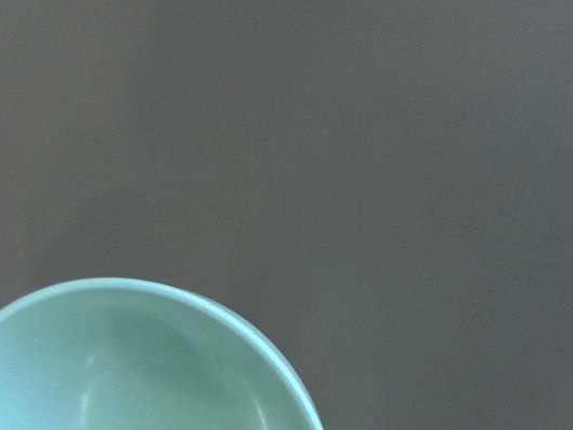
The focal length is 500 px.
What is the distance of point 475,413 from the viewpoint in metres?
0.198

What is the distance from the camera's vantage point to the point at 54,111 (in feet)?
0.828

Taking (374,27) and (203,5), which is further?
(203,5)

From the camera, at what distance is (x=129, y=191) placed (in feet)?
0.790

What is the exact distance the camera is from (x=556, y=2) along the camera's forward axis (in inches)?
7.55

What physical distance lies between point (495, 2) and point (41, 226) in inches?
9.09

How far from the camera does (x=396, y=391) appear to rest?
0.679 feet

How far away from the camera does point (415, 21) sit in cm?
20.6

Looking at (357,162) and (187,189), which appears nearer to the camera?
(357,162)

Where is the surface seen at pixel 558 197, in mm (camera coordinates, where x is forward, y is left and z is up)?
(191, -103, 7)

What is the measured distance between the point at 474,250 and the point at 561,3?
0.326 feet

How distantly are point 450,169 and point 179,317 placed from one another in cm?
12.0

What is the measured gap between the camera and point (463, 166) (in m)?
0.200

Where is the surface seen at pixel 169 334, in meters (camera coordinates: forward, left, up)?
(0.181, 0.042, -0.043)

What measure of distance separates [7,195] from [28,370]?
0.409 ft

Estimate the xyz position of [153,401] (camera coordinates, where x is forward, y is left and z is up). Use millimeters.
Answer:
(179, 47, -66)

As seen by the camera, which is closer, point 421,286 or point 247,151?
point 421,286

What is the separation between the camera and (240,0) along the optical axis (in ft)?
0.741

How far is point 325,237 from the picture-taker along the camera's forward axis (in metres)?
0.215

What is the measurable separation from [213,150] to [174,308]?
3.15 inches

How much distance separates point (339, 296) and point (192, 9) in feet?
0.479
